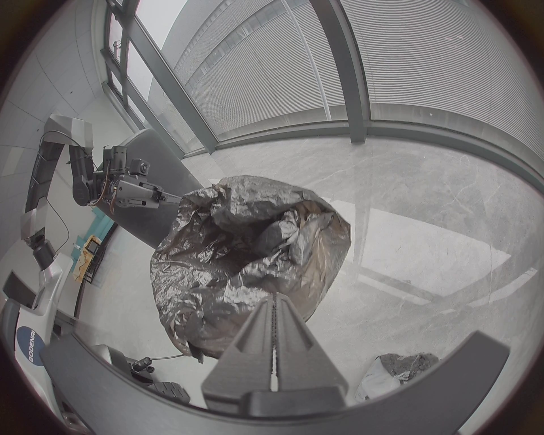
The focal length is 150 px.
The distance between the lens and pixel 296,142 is 78.4cm.
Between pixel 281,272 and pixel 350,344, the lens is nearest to pixel 281,272.
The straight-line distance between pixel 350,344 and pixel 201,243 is 34.3cm.
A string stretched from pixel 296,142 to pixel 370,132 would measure 39.7cm.
